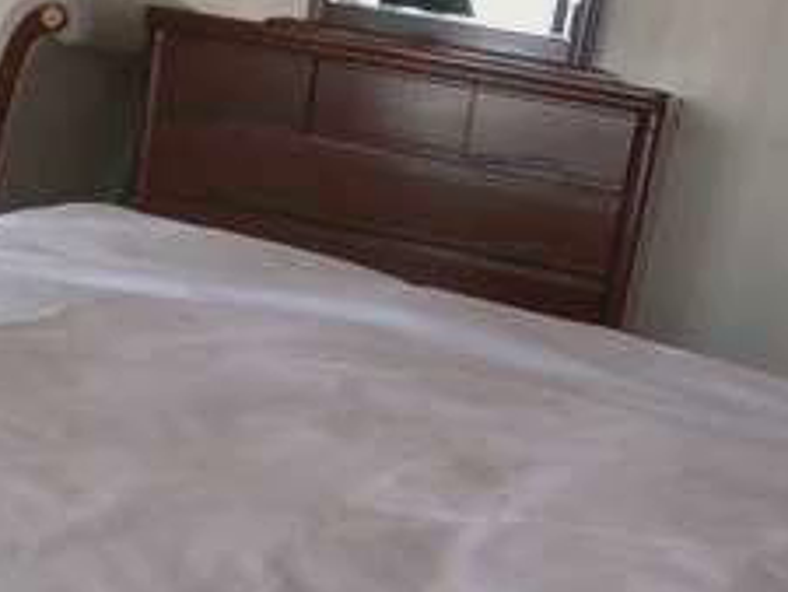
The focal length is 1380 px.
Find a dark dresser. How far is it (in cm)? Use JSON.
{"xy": [436, 162], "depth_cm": 292.3}
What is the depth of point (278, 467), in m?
0.78
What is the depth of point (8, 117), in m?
2.89
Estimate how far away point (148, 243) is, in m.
1.37
